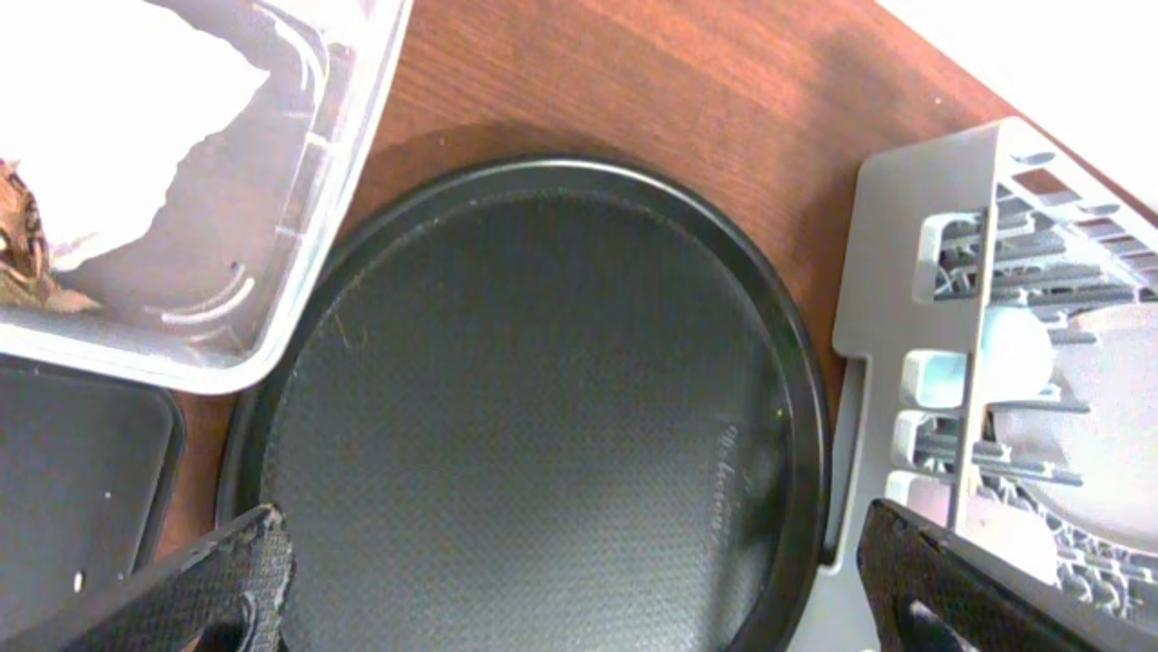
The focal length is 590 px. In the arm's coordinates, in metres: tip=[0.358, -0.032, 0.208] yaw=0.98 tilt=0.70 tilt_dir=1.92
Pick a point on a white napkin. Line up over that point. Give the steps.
White napkin: at (127, 84)
Where the gripper would land: (382, 429)
Offset right in the image ≈ -0.105 m
Offset up in the image ≈ 0.137 m
Image right, in the arm's axes = (cos(yaw), sin(yaw)) = (cos(0.98), sin(0.98)) = (0.557, 0.830)
Image up, in the arm's axes = (-sin(yaw), cos(yaw)) = (-0.830, 0.557)
Move = offset right × image right + offset up × image up = -0.105 × (0.557, 0.830) + 0.137 × (-0.830, 0.557) = (-0.172, -0.011) m
New position = tip + move = (0.358, -0.032) + (-0.172, -0.011) = (0.186, -0.043) m
Distance to move = √((-0.172)² + (-0.011)²) = 0.172 m
Lined up before the move (within 0.02 m)? 0.172 ≥ 0.02, so no
